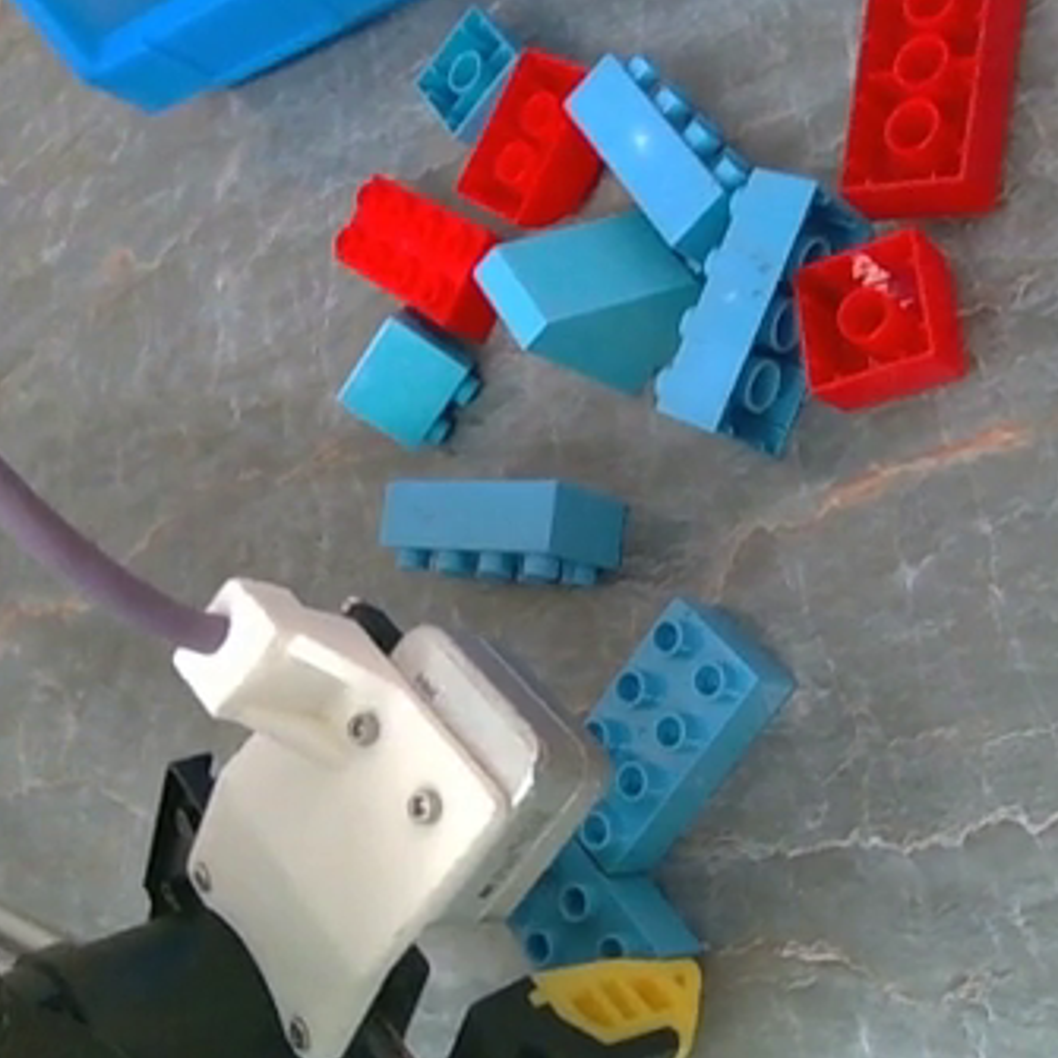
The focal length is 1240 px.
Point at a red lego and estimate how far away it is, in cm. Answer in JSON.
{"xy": [945, 14], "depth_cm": 28.5}
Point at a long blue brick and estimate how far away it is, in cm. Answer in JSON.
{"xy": [699, 690], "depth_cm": 29.3}
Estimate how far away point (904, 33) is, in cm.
29.8
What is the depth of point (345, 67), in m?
0.458
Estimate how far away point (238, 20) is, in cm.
42.3
